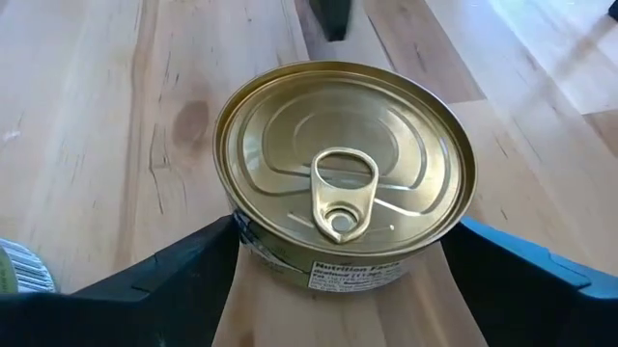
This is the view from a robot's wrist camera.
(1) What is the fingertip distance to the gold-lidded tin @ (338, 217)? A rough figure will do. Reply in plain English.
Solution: The gold-lidded tin is located 2 centimetres from the end effector's fingertips.
